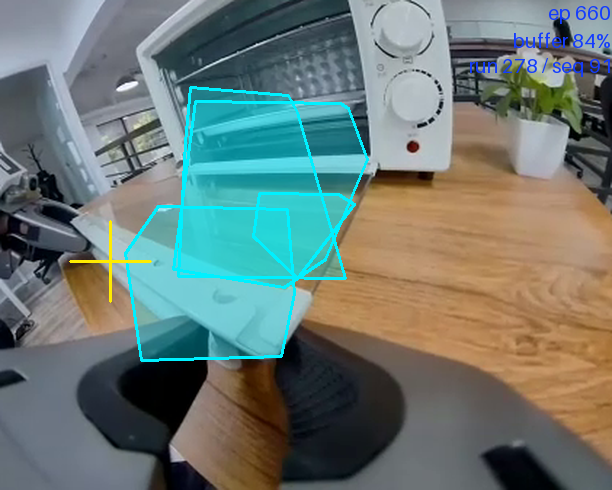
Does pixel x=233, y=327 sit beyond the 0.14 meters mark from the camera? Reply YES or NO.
NO

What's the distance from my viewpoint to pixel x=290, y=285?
0.156 meters

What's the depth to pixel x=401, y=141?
0.205 meters

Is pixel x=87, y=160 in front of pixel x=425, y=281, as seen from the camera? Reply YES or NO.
NO

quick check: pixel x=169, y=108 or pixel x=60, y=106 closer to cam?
Pixel x=169, y=108

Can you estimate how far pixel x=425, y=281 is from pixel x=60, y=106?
3.658 meters

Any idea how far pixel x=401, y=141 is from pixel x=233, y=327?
0.220 meters

